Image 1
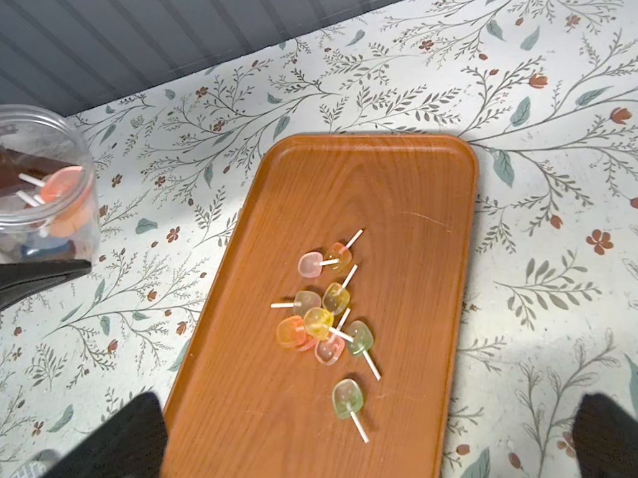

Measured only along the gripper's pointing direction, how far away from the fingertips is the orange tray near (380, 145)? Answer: 31.0 centimetres
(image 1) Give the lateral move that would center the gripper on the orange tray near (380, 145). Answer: right by 0.1 centimetres
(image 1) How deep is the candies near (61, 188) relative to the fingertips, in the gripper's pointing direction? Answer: 10.7 centimetres
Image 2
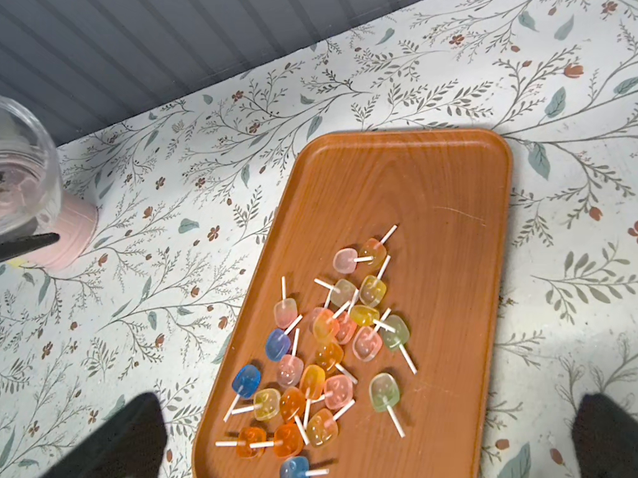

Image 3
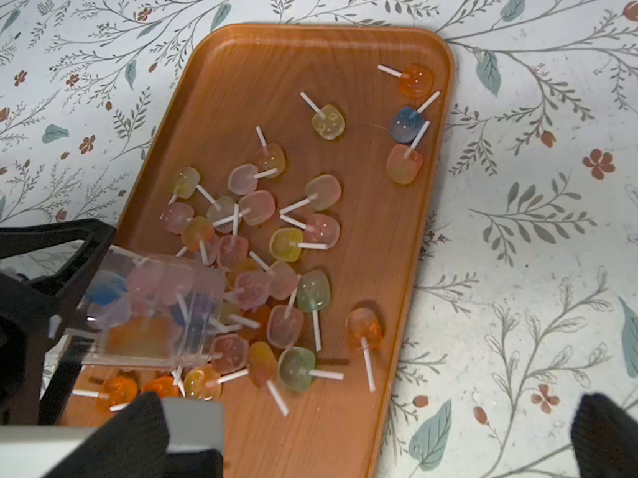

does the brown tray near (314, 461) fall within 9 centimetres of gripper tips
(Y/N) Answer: N
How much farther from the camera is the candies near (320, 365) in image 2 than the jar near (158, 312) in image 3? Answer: 12.3 centimetres
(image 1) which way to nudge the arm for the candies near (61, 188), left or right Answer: left
